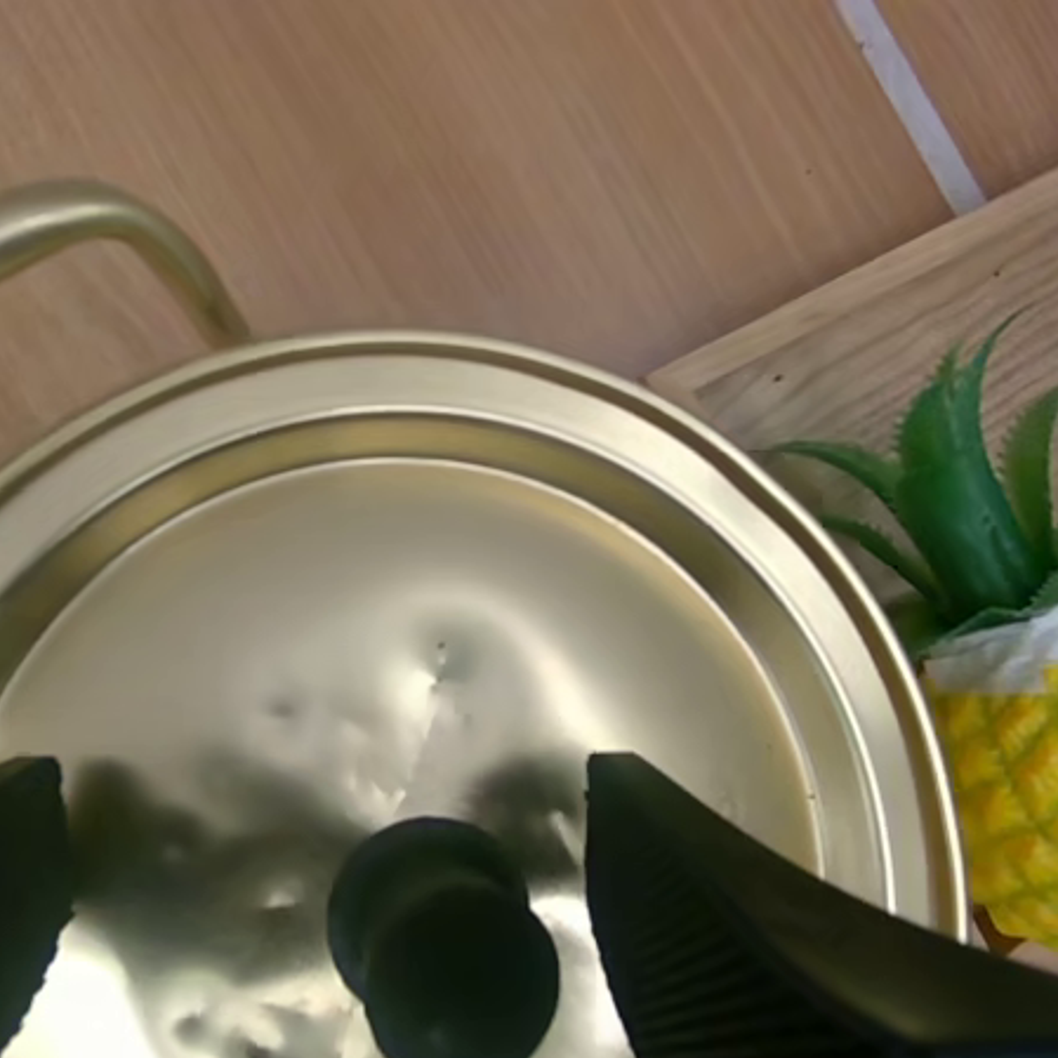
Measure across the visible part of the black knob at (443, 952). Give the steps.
Physical span ≈ 2.2 cm
Edge pixels: (357, 996), (530, 909)
Apparent span = √((530 - 357)² + (996 - 909)²) = 194 px
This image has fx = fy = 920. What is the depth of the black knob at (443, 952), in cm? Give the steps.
Distance = focal length × physical span / apparent span = 920 × 2.2 / 194 = 10.4 cm
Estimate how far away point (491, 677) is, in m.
0.14
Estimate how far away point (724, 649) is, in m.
0.15
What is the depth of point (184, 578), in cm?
13.1
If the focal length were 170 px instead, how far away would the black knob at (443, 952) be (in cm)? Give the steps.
Distance = focal length × physical span / apparent span = 170 × 2.2 / 194 = 1.9 cm
